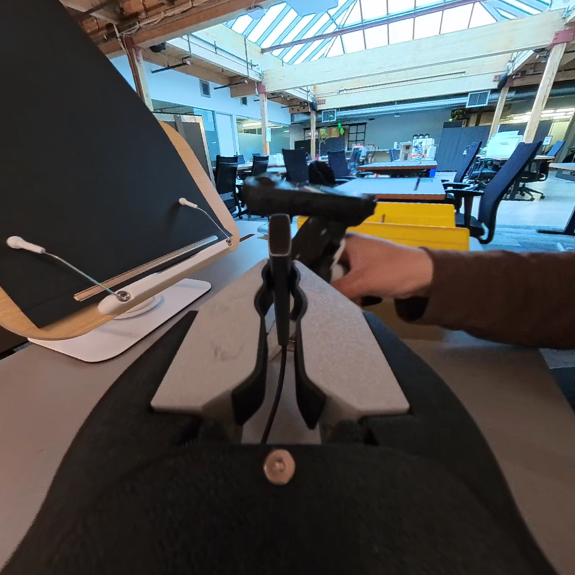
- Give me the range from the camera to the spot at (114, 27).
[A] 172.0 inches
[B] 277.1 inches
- A
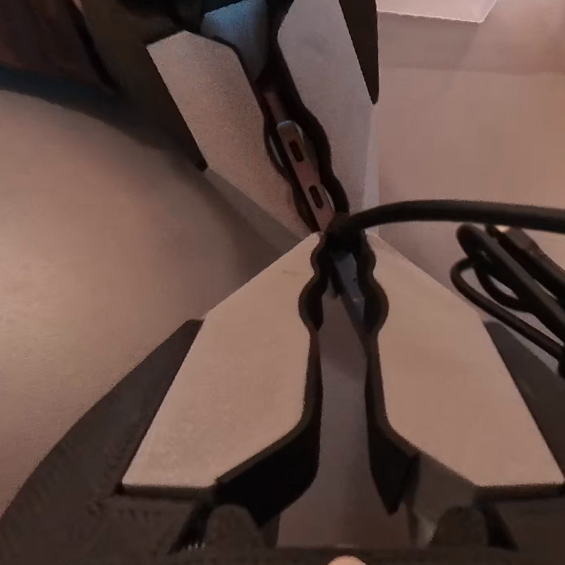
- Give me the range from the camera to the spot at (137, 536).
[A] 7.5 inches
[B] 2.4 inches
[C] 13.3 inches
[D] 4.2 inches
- B
